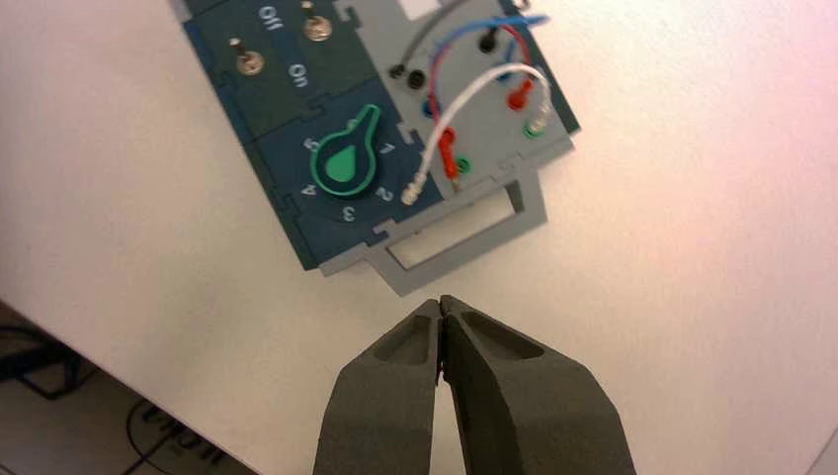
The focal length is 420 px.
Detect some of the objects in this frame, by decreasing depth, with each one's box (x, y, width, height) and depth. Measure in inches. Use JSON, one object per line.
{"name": "gray electronic task board", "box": [172, 0, 407, 295], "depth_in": 11.6}
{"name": "white cable", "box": [401, 63, 149, 143], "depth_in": 11.3}
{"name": "red cable", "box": [428, 25, 104, 158], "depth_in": 10.9}

